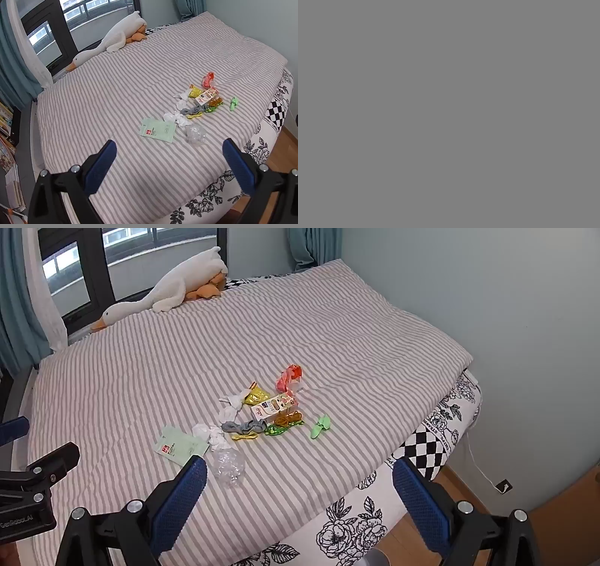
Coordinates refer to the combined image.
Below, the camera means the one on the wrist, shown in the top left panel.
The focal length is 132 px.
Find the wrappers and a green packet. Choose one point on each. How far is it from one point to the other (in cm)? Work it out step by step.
Wrappers: at (208, 97), depth ≈ 59.8 cm
Green packet: at (158, 129), depth ≈ 55.1 cm
Difference across the image ≈ 26.8 cm
Depth difference = 59.8 − 55.1 = 4.7 cm
Total distance = √(difference across the image² + depth difference²) = √(26.8² + 4.7²) = 27.2 cm
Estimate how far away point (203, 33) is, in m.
1.04
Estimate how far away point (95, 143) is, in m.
0.51
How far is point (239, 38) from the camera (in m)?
1.00
